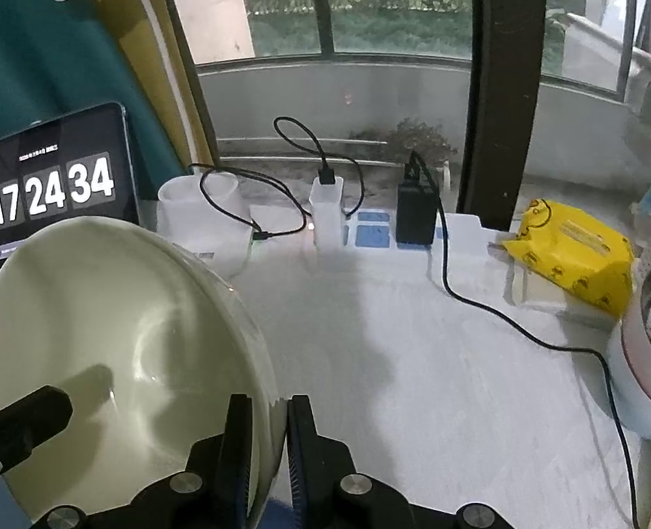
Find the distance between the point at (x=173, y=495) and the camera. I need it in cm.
That's 6.6 centimetres.

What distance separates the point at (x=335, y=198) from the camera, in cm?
Around 35.7 centimetres.

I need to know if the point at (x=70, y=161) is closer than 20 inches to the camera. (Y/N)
Y.

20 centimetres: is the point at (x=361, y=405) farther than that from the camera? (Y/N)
Y.

